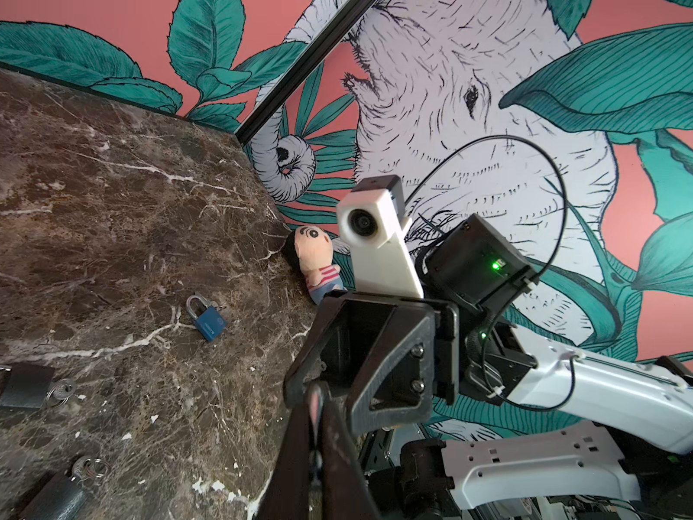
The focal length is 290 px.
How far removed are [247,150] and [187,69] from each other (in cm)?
28.5

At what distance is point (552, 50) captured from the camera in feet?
1.873

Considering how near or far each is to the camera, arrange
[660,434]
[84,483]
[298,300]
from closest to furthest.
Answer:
1. [84,483]
2. [660,434]
3. [298,300]

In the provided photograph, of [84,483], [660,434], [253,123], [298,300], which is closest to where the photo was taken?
[84,483]

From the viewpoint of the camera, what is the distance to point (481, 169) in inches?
25.22

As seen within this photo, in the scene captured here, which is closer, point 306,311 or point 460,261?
point 460,261

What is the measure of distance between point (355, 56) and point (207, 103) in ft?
1.188

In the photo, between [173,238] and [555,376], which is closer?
[555,376]

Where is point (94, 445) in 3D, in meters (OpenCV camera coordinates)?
(-0.225, 0.155, 0.240)

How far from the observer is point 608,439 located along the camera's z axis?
35.4cm

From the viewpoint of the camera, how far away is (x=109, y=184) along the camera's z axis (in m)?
0.366

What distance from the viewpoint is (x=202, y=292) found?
414mm

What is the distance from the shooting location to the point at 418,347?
185 mm

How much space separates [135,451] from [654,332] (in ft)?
2.739

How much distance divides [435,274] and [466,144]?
0.459 meters

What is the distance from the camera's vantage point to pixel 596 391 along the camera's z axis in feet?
0.975

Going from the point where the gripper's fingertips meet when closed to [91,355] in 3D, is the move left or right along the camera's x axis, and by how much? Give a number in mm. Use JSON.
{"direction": "left", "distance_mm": 243}

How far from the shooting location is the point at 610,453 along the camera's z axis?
0.346 m

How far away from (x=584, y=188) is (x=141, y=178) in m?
0.775

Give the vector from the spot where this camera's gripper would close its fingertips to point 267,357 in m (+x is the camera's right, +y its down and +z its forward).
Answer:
(-0.118, 0.098, 0.365)

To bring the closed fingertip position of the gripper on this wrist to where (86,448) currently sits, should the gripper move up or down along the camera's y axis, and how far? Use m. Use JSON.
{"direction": "down", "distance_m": 0.107}

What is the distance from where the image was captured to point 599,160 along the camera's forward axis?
0.579m

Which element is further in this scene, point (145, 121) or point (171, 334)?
point (145, 121)

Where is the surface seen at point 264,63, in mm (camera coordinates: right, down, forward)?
(-191, -425, 645)

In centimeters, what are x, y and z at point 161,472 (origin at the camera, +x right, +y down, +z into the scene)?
(-18.3, 19.6, 27.4)

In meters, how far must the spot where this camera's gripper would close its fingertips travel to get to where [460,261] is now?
0.204

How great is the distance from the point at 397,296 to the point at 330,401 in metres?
0.137
